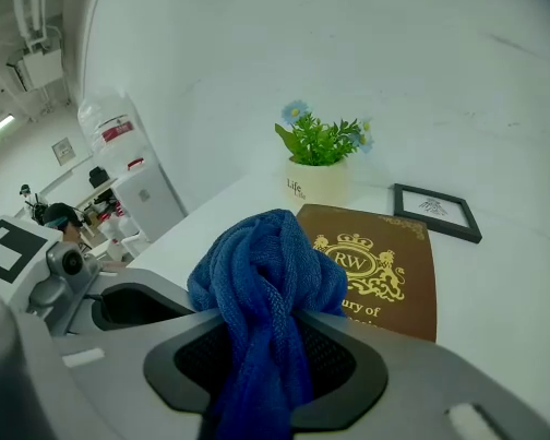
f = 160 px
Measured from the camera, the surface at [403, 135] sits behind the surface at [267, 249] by 13.1 centimeters.
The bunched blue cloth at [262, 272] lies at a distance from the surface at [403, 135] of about 31.7 centimeters.
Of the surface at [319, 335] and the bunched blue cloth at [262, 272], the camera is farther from the bunched blue cloth at [262, 272].
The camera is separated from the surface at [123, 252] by 140.6 centimeters.
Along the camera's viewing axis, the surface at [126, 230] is 126.6 centimeters out.
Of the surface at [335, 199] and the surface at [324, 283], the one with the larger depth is the surface at [335, 199].
